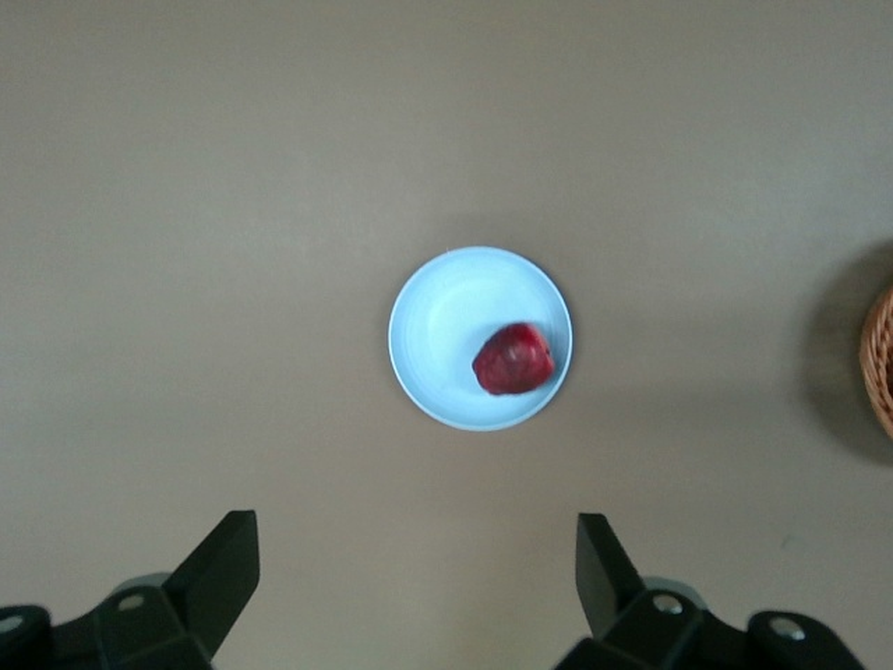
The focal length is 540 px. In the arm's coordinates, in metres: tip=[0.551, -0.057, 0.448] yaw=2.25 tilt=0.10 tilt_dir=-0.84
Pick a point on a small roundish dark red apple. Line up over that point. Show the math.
Small roundish dark red apple: pixel (512, 363)
Spot straight below the gripper: (481, 365)
Error right in the picture ≈ 0.032 m
Error up in the picture ≈ 0.003 m
Picture right, in the arm's axes = (cos(yaw), sin(yaw)) = (cos(2.25), sin(2.25)) = (-0.628, 0.778)
Picture up, in the arm's axes = (-sin(yaw), cos(yaw)) = (-0.778, -0.628)
Move = error right × picture right + error up × picture up = 0.032 × (-0.628, 0.778) + 0.003 × (-0.778, -0.628) = (-0.022, 0.023) m
New position = tip + move = (0.551, -0.057) + (-0.022, 0.023) = (0.529, -0.034) m
Length of the move = √((-0.022)² + 0.023²) = 0.032 m
Already lined up (within 0.02 m)? 0.032 ≥ 0.02, so no
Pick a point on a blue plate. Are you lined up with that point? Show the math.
Blue plate: pixel (469, 292)
Spot straight below the gripper: (481, 365)
Error right in the picture ≈ -0.014 m
Error up in the picture ≈ 0.075 m
Picture right, in the arm's axes = (cos(yaw), sin(yaw)) = (cos(2.25), sin(2.25)) = (-0.628, 0.778)
Picture up, in the arm's axes = (-sin(yaw), cos(yaw)) = (-0.778, -0.628)
Move = error right × picture right + error up × picture up = -0.014 × (-0.628, 0.778) + 0.075 × (-0.778, -0.628) = (-0.050, -0.058) m
New position = tip + move = (0.551, -0.057) + (-0.050, -0.058) = (0.501, -0.115) m
Length of the move = √((-0.050)² + (-0.058)²) = 0.077 m
Lined up (within 0.02 m)? 0.077 ≥ 0.02, so no
